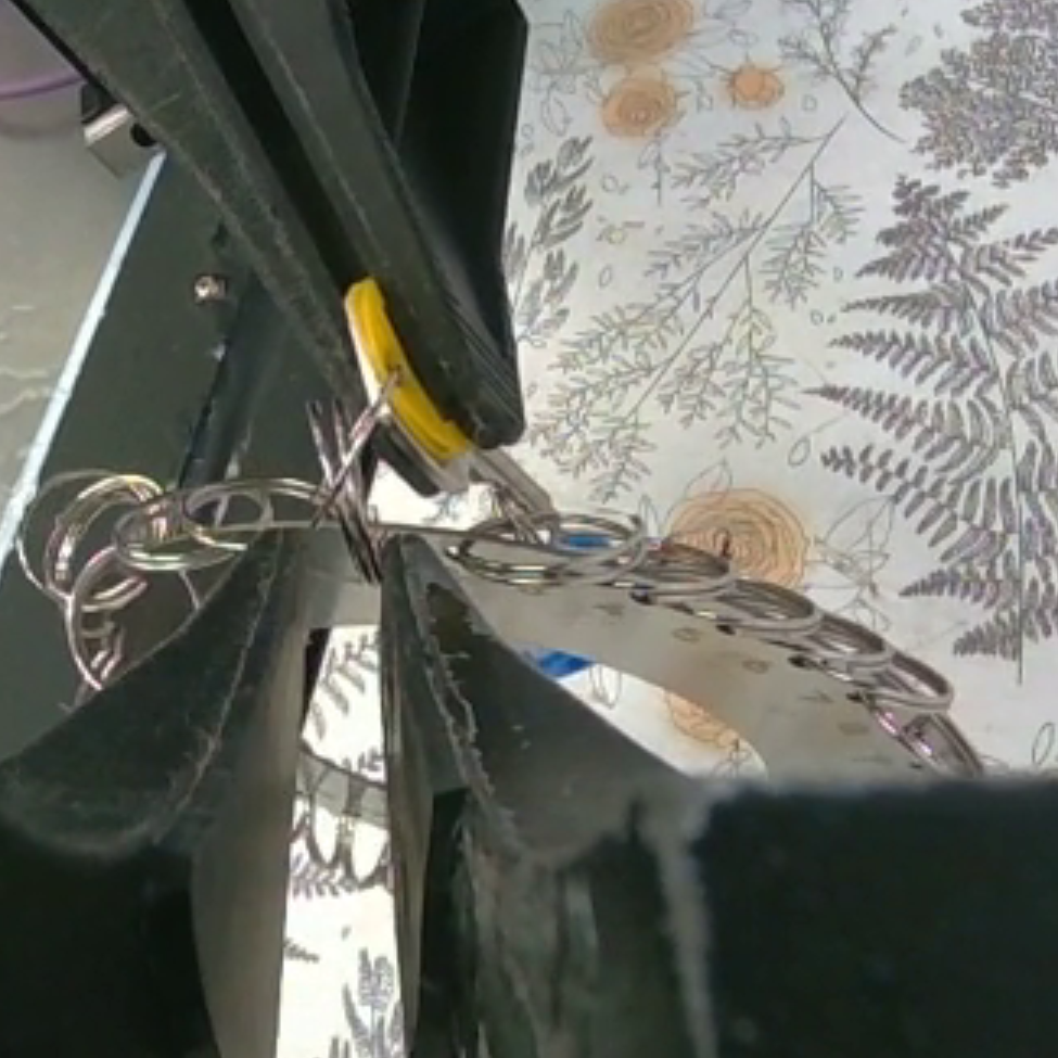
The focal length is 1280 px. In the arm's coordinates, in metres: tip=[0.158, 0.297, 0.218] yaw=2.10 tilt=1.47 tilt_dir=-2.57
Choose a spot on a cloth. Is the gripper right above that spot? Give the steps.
Cloth: at (945, 216)
Where the gripper would land: (641, 927)
Offset right in the image: about 0.117 m
Offset up in the image: about 0.196 m
Image right, in the arm's axes = (cos(yaw), sin(yaw)) = (cos(2.10), sin(2.10)) = (-0.505, 0.863)
Image up, in the arm's axes = (-sin(yaw), cos(yaw)) = (-0.863, -0.505)
Move = offset right * image right + offset up * image up = 0.117 * (-0.505, 0.863) + 0.196 * (-0.863, -0.505) = (-0.228, 0.002) m
Goal = tip + move = (0.158, 0.297) + (-0.228, 0.002) = (-0.070, 0.299) m
Distance to move = sqrt((-0.228)^2 + 0.002^2) = 0.228 m
Lined up (within 0.02 m)? 0.228 >= 0.02, so no
